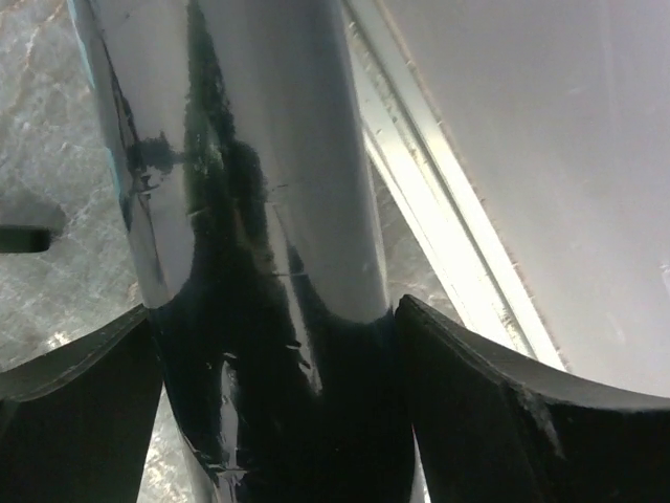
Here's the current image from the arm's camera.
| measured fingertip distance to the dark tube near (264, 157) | 6 centimetres. |
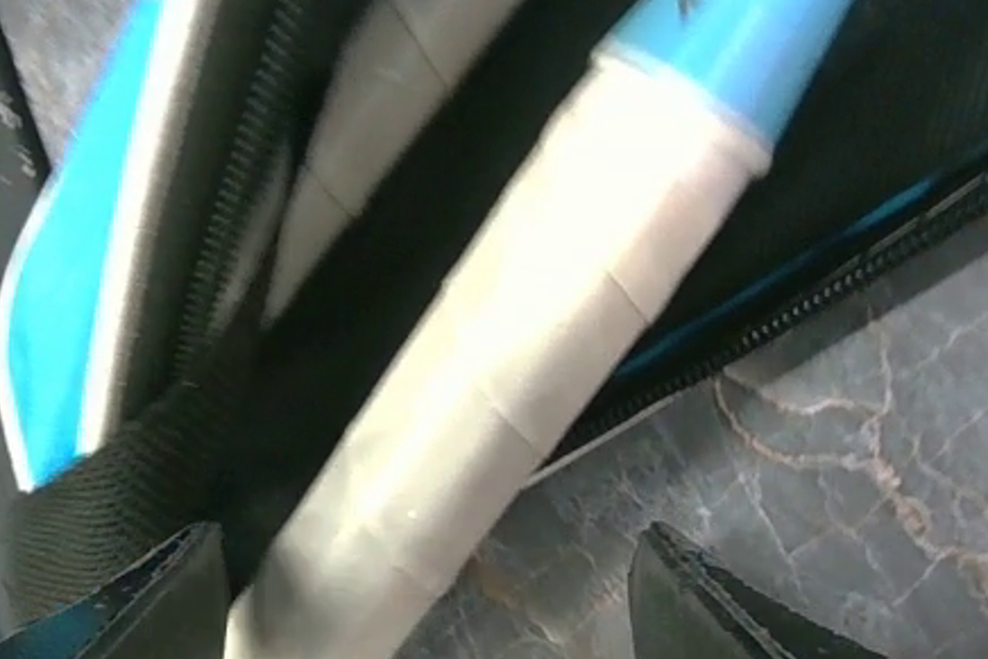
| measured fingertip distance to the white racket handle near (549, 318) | 4 centimetres. |
